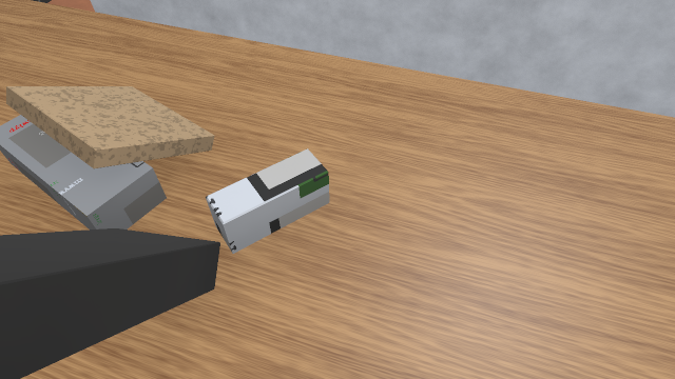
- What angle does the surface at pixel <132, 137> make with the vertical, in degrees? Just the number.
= 59
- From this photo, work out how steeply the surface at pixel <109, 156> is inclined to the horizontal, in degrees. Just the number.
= 90
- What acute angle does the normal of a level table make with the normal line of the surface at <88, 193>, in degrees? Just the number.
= 0
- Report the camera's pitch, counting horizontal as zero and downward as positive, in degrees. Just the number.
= 50
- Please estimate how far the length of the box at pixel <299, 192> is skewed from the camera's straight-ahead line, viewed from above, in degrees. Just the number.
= 56
